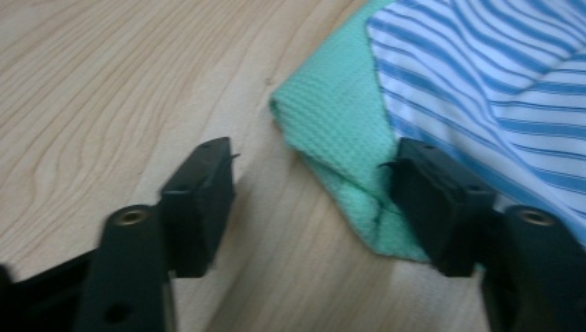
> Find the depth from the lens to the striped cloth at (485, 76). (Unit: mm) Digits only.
114
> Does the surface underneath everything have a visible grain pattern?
Yes, wavy wood-grain lines run across it.
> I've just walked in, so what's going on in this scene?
Two black gripper fingers are reaching down over a pale wood-grain surface. The right-hand finger is up against a green textured fabric, and a blue-and-white striped fabric lies with it at the upper right. The left side of the surface is mostly bare.
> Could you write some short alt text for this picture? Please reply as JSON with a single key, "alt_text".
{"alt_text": "Black gripper fingers beside green textured fabric and blue-and-white striped fabric on a light wood-grain surface"}
